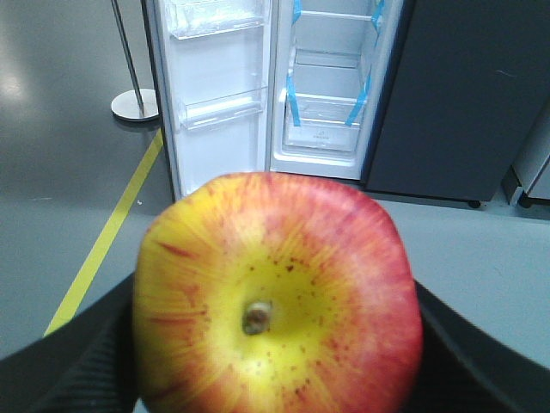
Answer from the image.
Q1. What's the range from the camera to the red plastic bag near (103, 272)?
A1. This photo doesn't show any red plastic bag.

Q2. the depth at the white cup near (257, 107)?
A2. This image doesn't seem to have a white cup in it.

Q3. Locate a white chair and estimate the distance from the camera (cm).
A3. I'd need a view that shows the white chair, and this one doesn't.

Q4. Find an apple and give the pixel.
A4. (275, 297)

